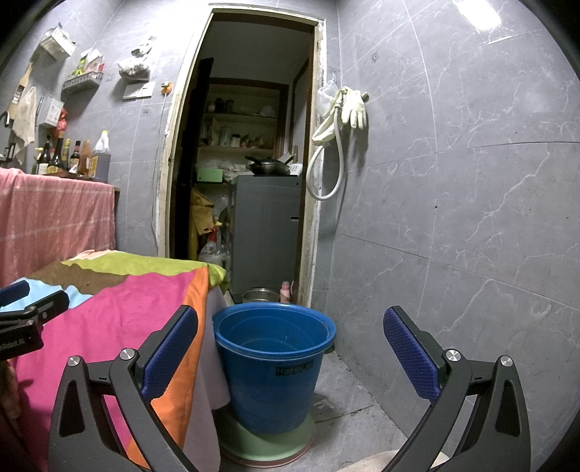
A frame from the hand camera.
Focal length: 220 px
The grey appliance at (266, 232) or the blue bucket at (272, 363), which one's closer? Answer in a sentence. The blue bucket is closer to the camera.
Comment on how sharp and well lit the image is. The image is sharp and mostly well lit, with a bright glare at the upper right and a dimmer area beyond the doorway.
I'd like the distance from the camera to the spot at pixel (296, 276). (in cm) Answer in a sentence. The spot at pixel (296, 276) sits about 120.8 cm away.
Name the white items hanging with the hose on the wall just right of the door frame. White gloves
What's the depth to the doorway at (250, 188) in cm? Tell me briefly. Approximately 133.7 cm.
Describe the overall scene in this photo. A narrow room with grey marble-patterned walls opens through a doorway into another room with shelves and a dark pan on top of a grey appliance. A blue plastic tub stands on the floor near the doorway, beside surfaces covered in colourful cloth on the left. Black gripper fingers with blue pads reach in from the bottom and left edge of the view.
